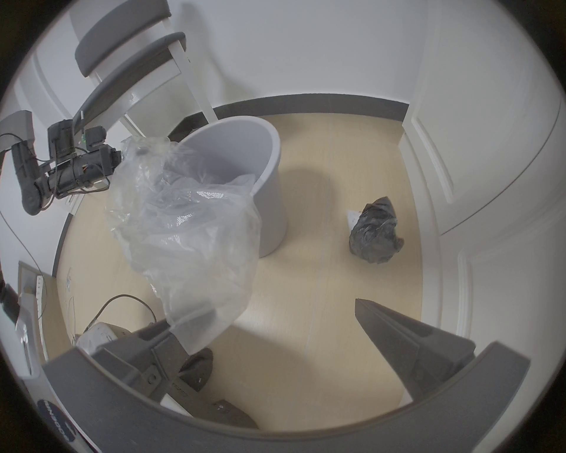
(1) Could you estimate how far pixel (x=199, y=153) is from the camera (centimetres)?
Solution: around 25.2 cm
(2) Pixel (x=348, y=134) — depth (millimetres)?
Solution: around 502 mm
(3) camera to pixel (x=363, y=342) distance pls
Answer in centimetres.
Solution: around 25.9 cm
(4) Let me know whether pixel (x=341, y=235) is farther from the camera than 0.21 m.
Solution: yes
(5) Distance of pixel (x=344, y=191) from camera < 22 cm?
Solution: no
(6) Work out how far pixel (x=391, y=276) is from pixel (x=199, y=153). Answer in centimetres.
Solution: around 49.0 cm
